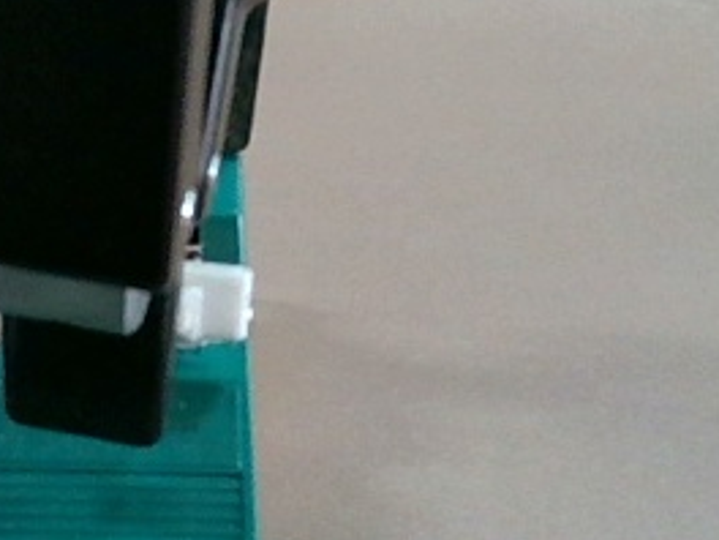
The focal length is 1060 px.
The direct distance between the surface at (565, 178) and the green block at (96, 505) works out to 20.9 cm.
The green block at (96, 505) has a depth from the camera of 14.2 cm.
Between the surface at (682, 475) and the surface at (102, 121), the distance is 15.3 cm.
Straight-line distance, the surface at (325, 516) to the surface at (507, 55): 26.0 cm.
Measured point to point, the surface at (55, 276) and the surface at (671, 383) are 16.5 cm apart.
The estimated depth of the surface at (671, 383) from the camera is 23.6 cm.
